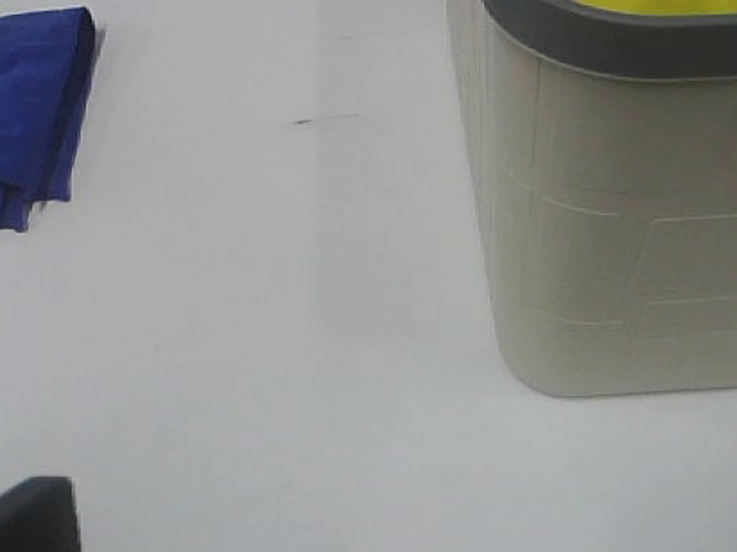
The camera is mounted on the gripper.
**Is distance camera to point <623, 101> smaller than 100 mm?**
no

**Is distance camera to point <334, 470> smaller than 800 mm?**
yes

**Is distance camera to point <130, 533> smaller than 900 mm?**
yes

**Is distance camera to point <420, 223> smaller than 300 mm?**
no

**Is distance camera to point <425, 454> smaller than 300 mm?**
no

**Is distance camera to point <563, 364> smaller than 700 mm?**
yes

